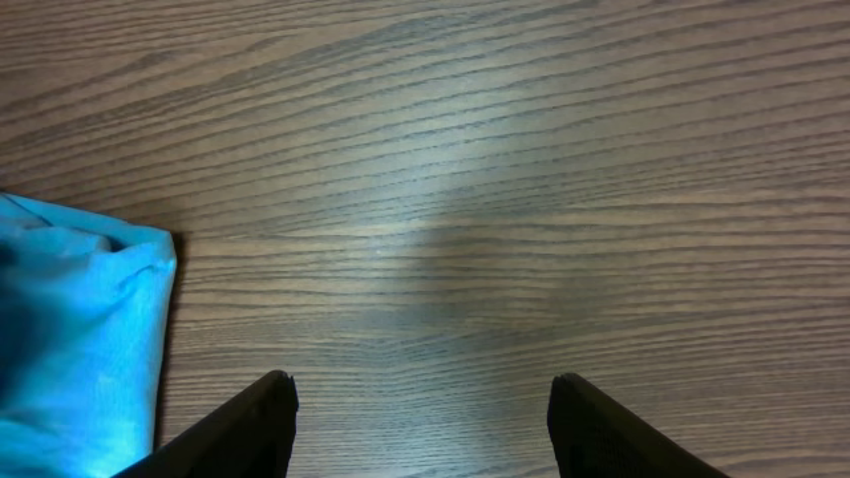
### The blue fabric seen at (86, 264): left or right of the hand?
I'd say left.

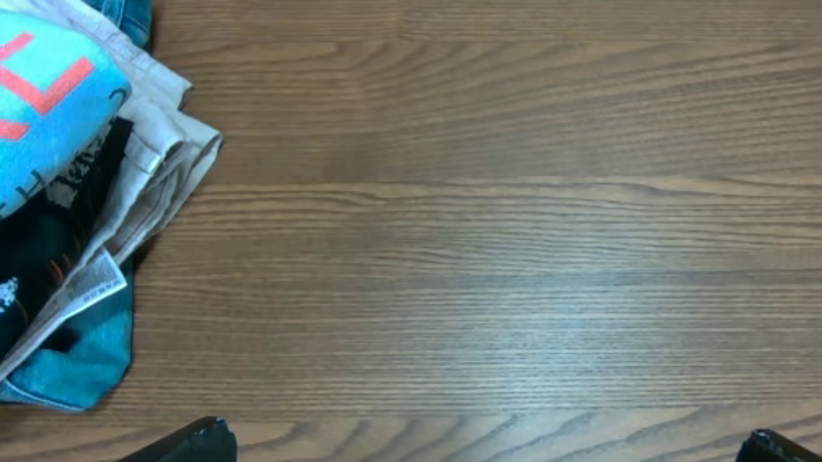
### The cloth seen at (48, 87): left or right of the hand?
I'd say left.

